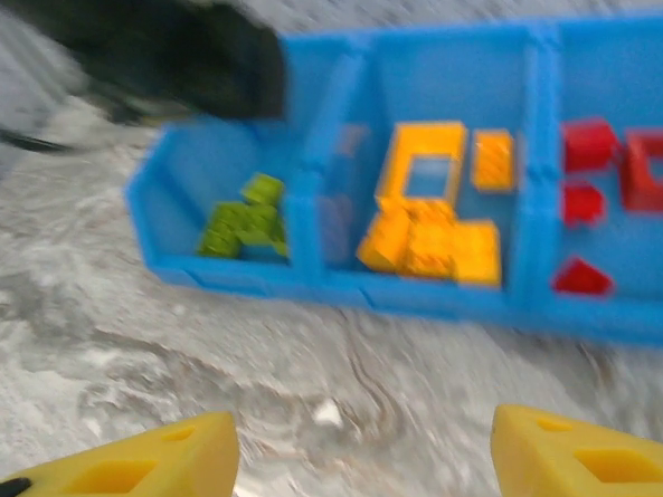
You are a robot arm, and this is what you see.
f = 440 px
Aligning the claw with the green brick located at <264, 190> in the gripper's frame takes 3.7 in to the left and 1.8 in down.
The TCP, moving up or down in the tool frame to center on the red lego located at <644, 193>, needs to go 0.9 in down.
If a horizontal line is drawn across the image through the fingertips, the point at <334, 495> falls below it.
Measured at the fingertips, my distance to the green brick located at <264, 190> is 14.5 in.
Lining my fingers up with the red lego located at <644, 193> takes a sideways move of 8.9 in to the right.
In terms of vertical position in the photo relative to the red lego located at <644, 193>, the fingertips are further down.
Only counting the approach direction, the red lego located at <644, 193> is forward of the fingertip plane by 10.4 in.
